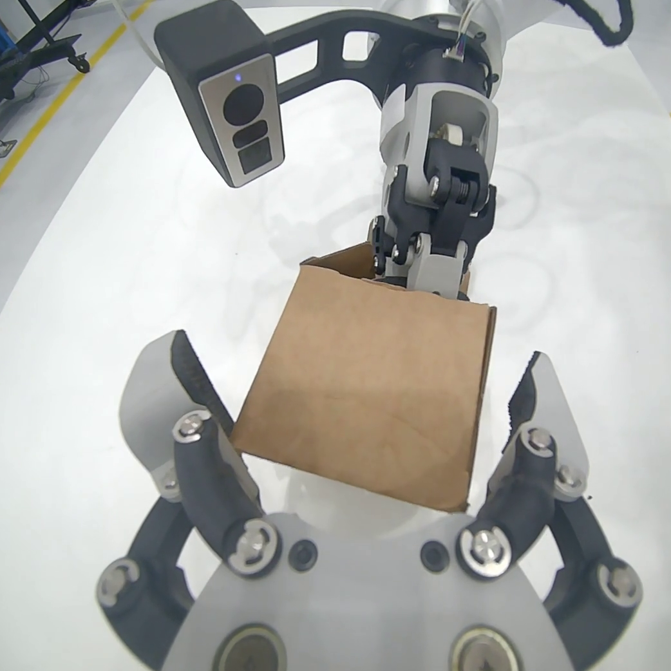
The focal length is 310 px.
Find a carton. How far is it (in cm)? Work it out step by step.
Location: (367, 391)
Endpoints: (272, 337), (481, 401)
Size in pixels = √((481 − 272)² + (401 − 337)²) = 219 px
Real size ≈ 8.1 cm
Distance from the camera = focal length × real size / size in pixels = 310 × 8.1 / 219 = 11.5 cm
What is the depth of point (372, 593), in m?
0.05
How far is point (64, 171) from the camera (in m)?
1.20
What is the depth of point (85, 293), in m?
0.22
